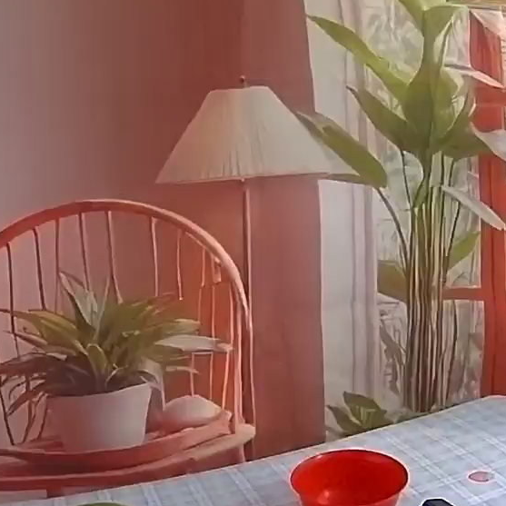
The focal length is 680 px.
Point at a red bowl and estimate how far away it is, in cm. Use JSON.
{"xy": [360, 481], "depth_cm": 70.7}
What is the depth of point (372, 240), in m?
0.98
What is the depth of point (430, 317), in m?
1.03
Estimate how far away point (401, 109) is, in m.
0.93
